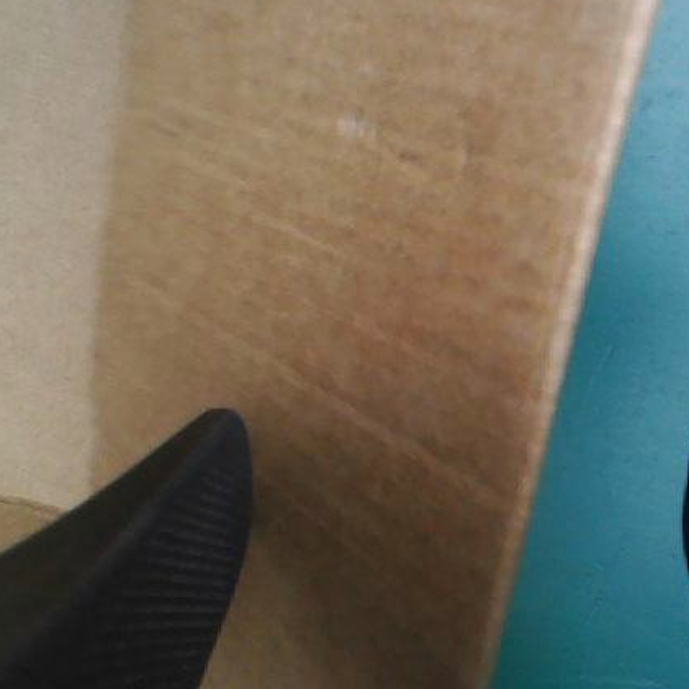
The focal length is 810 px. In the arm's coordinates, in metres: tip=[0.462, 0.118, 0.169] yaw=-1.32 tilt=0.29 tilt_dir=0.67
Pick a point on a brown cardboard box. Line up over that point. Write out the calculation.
Brown cardboard box: at (277, 157)
Where the gripper would land: (468, 471)
Gap right in the image: about -0.032 m
Gap up in the image: about 0.047 m
Image right, in the arm's axes = (cos(yaw), sin(yaw)) = (cos(-1.32), sin(-1.32)) = (0.248, -0.969)
Image up, in the arm's axes = (-sin(yaw), cos(yaw)) = (0.969, 0.248)
Move = gap right * image right + gap up * image up = -0.032 * (0.248, -0.969) + 0.047 * (0.969, 0.248) = (0.038, 0.043) m
Target = tip + move = (0.462, 0.118) + (0.038, 0.043) = (0.500, 0.161) m
Length of the move = sqrt(0.038^2 + 0.043^2) = 0.057 m
Lined up before moving (within 0.02 m)? 0.057 >= 0.02, so no
